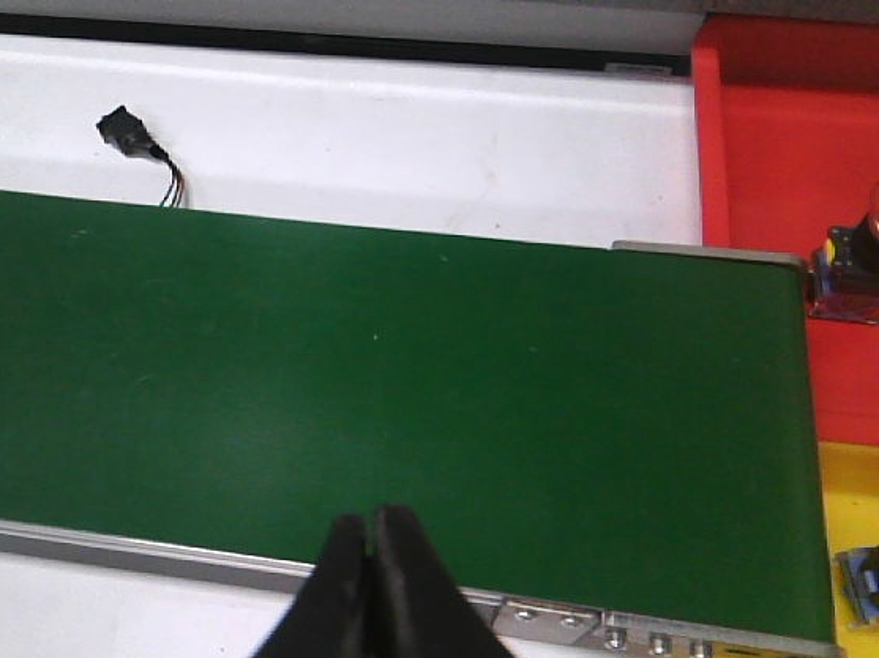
Q1. I'd like to know the vertical offset, gripper frame, from my fingers' line to the red plastic tray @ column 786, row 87.
A1. Up by 6.0 cm

Q2. how much further does the gripper need to advance to be level with the red plastic tray
A2. 37.9 cm

Q3. How far should the hand move laterally to line up with the red plastic tray?
A3. Right by 23.3 cm

